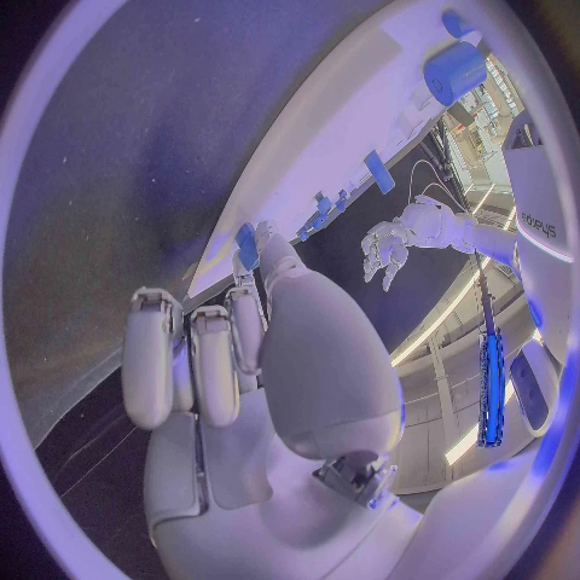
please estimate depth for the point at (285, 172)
approx. 2.8 inches
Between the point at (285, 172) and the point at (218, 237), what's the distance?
approx. 2.4 inches
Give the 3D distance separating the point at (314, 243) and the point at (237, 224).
approx. 44.8 inches
